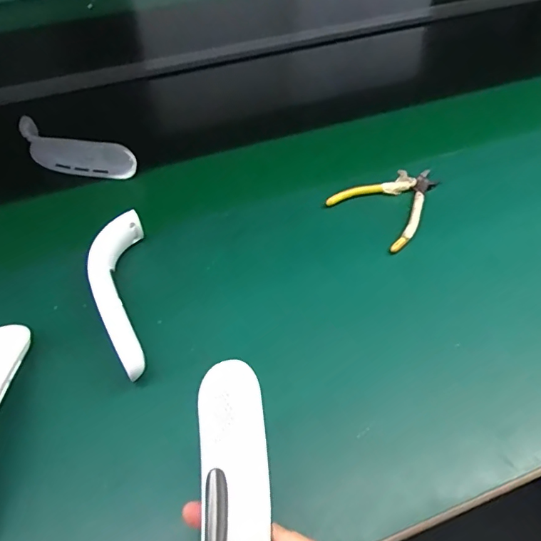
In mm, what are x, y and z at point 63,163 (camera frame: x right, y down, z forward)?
(-295, -152, 669)

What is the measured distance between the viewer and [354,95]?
1.68m

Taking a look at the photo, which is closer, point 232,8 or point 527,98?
point 527,98

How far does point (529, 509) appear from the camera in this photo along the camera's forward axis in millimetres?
1016

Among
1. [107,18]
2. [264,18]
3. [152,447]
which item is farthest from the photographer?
[264,18]

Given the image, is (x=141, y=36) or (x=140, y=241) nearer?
(x=140, y=241)

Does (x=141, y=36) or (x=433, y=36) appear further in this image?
(x=433, y=36)

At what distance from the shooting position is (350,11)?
1490 millimetres

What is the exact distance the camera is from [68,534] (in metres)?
0.40

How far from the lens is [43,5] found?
46.66 inches

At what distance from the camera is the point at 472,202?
2.019 ft

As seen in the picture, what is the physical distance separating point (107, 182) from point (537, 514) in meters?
1.08

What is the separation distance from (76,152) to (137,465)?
433mm

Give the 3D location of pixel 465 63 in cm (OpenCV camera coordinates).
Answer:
(82.2, -87.8, 205.4)

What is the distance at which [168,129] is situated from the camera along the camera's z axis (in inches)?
54.34

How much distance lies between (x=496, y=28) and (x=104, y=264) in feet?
6.85

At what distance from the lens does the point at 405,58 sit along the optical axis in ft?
5.38

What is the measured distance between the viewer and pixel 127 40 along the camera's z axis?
4.070 ft

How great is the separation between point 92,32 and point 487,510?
140.3cm

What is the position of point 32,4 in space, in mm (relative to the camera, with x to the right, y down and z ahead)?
(-589, -657, 1165)

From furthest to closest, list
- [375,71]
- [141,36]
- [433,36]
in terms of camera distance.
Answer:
1. [433,36]
2. [375,71]
3. [141,36]

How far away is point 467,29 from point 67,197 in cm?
187.7

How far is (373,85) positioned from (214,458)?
1611mm
